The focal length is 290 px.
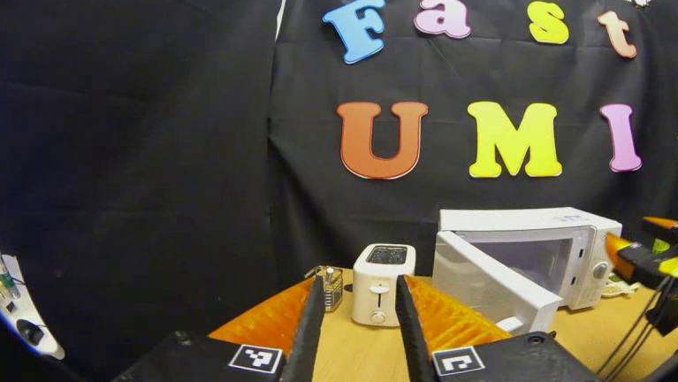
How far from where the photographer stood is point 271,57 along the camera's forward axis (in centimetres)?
99.8

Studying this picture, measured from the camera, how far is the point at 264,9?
0.920m

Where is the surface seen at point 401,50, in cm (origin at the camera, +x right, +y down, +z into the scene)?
(22.4, -58.6, 90.6)

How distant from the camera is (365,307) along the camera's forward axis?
0.526 metres

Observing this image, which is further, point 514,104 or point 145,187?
point 514,104

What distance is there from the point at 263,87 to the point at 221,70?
0.668 feet

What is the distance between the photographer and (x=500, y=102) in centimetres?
80.1

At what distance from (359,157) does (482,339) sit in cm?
90.7

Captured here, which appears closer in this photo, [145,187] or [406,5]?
[145,187]

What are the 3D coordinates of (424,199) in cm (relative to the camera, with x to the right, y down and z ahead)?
(27.8, 3.5, 89.2)

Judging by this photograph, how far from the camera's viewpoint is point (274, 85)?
1.043 meters

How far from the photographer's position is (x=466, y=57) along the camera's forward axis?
835 millimetres

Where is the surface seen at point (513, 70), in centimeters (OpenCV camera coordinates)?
(61.6, -47.5, 77.7)

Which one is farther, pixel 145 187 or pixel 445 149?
pixel 445 149

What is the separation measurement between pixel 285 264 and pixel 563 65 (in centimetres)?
139.8

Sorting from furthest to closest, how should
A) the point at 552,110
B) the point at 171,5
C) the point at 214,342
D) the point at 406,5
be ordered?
the point at 406,5, the point at 552,110, the point at 171,5, the point at 214,342

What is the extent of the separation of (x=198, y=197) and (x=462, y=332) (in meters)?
0.867

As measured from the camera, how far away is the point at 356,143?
966mm

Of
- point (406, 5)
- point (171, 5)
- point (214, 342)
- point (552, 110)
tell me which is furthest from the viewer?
point (406, 5)

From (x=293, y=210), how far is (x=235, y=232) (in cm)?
24.3

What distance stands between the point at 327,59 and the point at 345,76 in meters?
0.118

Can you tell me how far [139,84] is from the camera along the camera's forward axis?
0.597 meters

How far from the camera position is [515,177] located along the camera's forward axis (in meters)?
0.789
